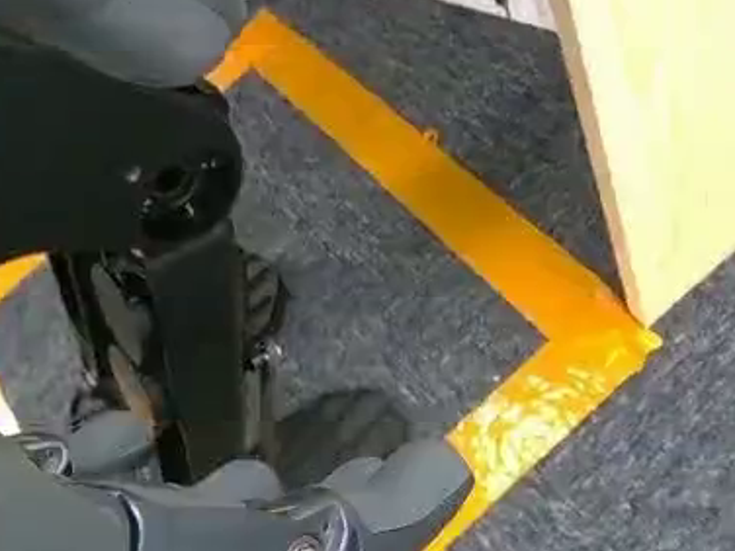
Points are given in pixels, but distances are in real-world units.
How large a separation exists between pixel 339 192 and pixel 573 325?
0.244 metres

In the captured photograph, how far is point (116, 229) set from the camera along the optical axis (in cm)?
32.7

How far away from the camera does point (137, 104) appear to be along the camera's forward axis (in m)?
0.298

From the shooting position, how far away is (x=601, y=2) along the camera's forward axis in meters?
0.369

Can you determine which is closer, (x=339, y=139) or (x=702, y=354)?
(x=702, y=354)

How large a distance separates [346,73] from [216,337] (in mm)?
493

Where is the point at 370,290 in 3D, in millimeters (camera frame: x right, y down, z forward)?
(0, 12, 728)

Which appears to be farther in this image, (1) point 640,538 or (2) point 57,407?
(2) point 57,407

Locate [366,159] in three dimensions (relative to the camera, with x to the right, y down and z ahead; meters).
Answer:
(-0.003, -0.109, 0.793)

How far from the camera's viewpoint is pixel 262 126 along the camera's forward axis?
33.38 inches

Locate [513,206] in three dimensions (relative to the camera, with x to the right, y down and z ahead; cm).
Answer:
(11.8, -5.8, 72.7)

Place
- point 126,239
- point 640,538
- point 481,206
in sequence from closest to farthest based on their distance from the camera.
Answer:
point 126,239
point 640,538
point 481,206

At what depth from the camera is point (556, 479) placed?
61.6 cm

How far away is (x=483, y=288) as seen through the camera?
69.9 centimetres

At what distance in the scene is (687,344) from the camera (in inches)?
24.98

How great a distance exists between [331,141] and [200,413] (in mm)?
421

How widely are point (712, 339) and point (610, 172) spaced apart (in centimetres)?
22.2

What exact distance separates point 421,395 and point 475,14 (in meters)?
0.389

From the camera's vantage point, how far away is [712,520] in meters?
0.580

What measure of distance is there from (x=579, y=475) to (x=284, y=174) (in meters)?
0.380

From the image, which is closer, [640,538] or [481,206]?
[640,538]

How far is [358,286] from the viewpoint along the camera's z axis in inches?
28.89

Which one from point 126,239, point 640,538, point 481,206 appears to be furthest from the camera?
point 481,206
